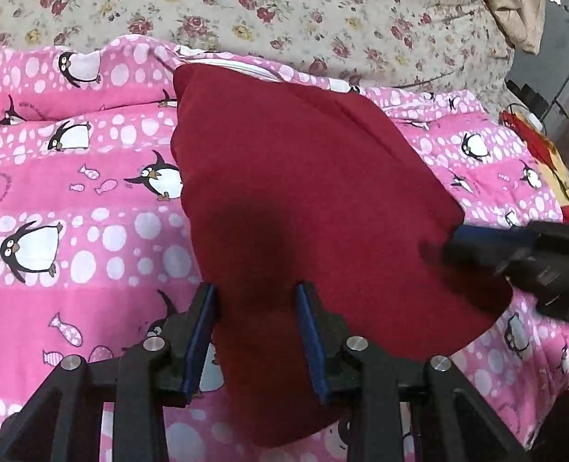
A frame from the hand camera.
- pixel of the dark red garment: [304, 193]
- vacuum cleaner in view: false
